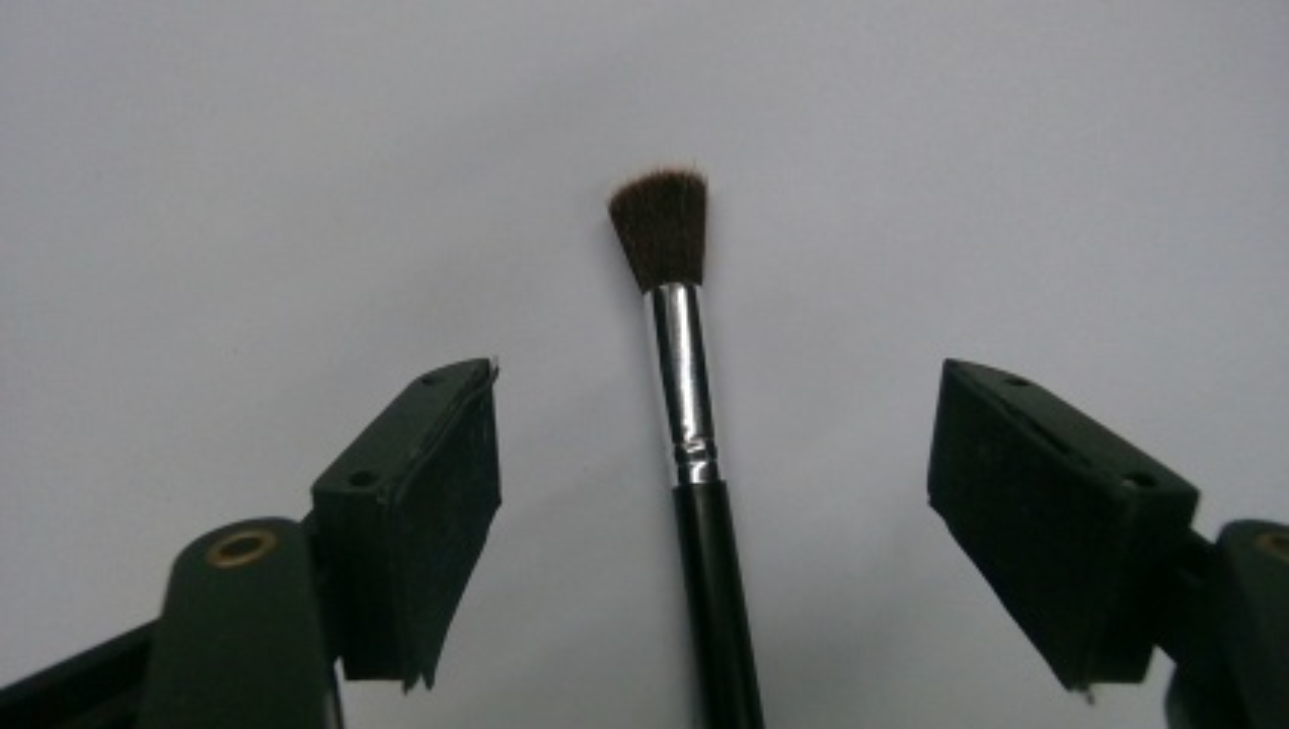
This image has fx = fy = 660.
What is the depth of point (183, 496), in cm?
15.3
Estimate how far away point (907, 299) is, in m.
0.16
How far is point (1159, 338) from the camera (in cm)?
15.6
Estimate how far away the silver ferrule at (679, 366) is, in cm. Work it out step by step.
True size ≈ 4.7 cm
Endpoints: (670, 283), (693, 482)
Size in pixels = sqrt((693 - 670)^2 + (482 - 283)^2) = 200 px
Depth = focal length * true size / size in pixels = 660 * 4.7 / 200 = 15.5 cm
